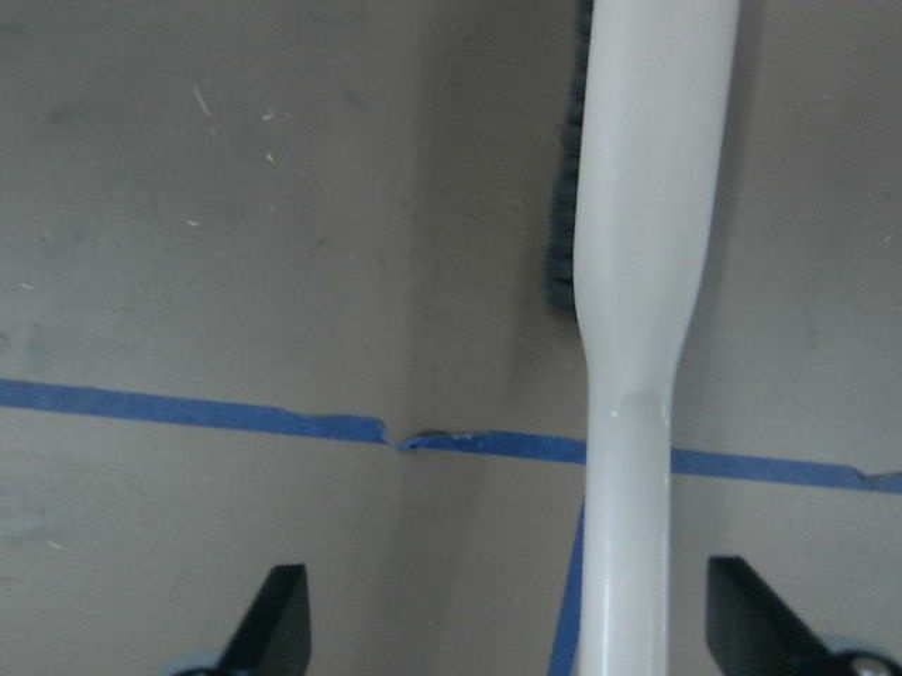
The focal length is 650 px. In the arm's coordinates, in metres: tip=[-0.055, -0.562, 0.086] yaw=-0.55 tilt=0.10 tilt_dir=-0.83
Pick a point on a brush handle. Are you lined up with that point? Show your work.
Brush handle: at (658, 52)
Spot straight below the gripper: (466, 467)
Offset right in the picture ≈ 0.048 m
Offset up in the picture ≈ 0.129 m
Picture right, in the arm's axes = (cos(yaw), sin(yaw)) = (cos(-0.55), sin(-0.55)) = (0.853, -0.523)
Picture up, in the arm's axes = (-sin(yaw), cos(yaw)) = (0.523, 0.853)
Move = offset right × picture right + offset up × picture up = 0.048 × (0.853, -0.523) + 0.129 × (0.523, 0.853) = (0.108, 0.085) m
New position = tip + move = (-0.055, -0.562) + (0.108, 0.085) = (0.053, -0.477) m
Length of the move = √(0.108² + 0.085²) = 0.137 m
Lined up (within 0.02 m)? 0.137 ≥ 0.02, so no
